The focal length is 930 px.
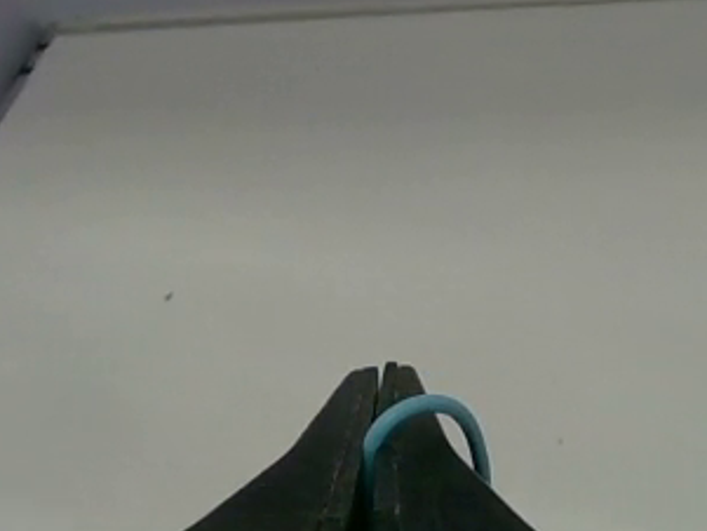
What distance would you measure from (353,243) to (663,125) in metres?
0.20

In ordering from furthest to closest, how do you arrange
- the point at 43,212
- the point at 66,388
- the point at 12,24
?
the point at 12,24 > the point at 43,212 > the point at 66,388

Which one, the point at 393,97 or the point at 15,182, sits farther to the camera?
the point at 15,182

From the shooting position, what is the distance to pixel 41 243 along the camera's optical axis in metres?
0.71

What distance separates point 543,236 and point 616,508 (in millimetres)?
165

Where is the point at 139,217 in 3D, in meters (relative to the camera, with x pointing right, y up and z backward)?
(-0.152, 0.034, -0.677)

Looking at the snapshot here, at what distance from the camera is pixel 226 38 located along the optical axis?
75.7 cm

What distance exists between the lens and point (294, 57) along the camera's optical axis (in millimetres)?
706

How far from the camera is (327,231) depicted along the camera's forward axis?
593 millimetres

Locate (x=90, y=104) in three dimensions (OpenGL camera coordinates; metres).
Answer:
(-0.217, 0.133, -0.784)

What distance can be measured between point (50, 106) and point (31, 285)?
7.68 inches

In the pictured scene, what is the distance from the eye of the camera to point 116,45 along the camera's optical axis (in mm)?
821

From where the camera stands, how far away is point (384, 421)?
4.58 inches

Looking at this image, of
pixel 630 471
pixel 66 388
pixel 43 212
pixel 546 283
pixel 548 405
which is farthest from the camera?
pixel 43 212

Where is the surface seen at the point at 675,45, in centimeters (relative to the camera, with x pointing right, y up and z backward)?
(19.8, 13.5, -55.8)

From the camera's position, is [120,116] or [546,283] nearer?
[546,283]

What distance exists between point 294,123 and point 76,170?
0.630 ft

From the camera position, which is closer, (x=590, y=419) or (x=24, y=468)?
(x=590, y=419)

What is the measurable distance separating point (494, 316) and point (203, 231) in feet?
0.75

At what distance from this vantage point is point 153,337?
23.73 inches

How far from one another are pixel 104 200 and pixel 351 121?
0.658 feet

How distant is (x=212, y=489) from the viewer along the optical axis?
0.52 m

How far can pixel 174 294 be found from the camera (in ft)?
2.02
